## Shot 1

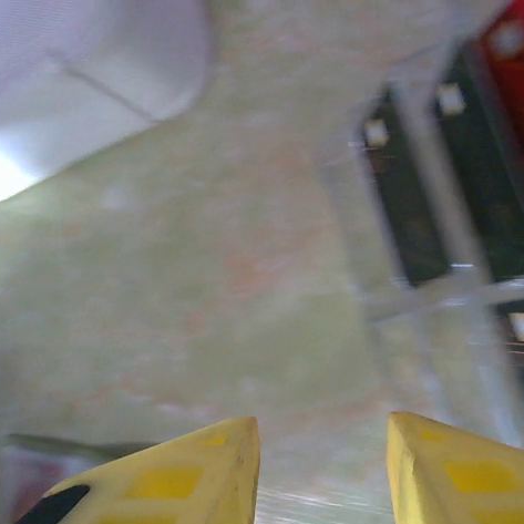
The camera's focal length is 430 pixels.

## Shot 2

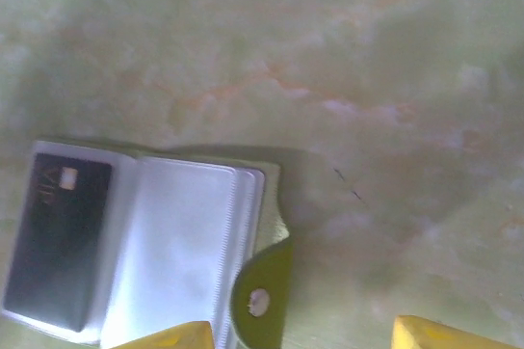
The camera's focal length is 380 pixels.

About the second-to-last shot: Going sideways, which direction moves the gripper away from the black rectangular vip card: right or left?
left
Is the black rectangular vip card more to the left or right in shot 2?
left
